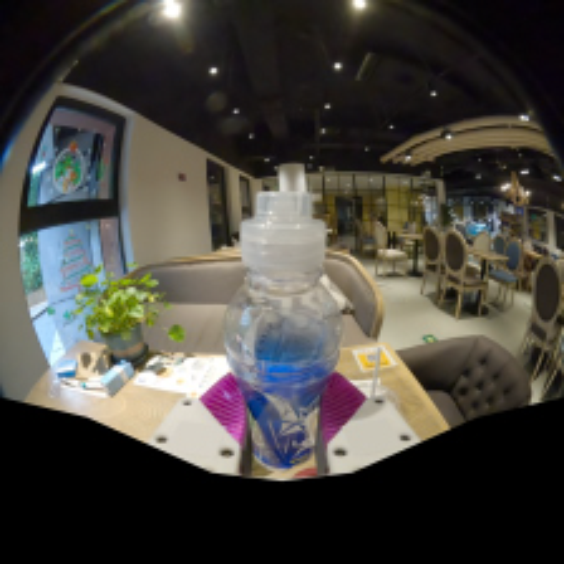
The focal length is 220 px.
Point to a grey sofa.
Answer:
(474, 373)

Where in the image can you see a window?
(61, 202)

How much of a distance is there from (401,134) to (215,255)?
4.58 m

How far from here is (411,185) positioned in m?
5.31

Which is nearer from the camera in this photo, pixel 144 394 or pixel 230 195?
pixel 144 394

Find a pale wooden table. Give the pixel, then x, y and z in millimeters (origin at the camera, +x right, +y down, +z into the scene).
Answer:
(157, 399), at (-295, 277, 395)

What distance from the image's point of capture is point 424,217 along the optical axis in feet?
18.03

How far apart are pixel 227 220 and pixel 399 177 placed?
194.74 inches

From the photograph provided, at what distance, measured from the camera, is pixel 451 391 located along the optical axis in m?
0.57

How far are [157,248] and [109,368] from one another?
6.186ft

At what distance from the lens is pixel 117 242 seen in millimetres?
1540

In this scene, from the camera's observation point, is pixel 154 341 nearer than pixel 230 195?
Yes

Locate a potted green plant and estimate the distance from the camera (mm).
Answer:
[114,308], 441 mm

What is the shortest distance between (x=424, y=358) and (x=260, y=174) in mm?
6069

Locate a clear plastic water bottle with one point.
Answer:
[285, 328]

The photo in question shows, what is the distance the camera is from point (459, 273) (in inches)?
71.16

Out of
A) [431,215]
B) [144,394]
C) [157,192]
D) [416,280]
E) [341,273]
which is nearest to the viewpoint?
[144,394]

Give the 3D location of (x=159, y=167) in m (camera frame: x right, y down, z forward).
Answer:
(-1.398, -1.283, 1.950)

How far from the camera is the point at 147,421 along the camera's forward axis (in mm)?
319

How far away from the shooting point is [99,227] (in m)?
1.29

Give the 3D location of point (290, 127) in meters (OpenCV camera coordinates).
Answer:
(0.153, -3.158, 3.711)

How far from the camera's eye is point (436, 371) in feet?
2.00
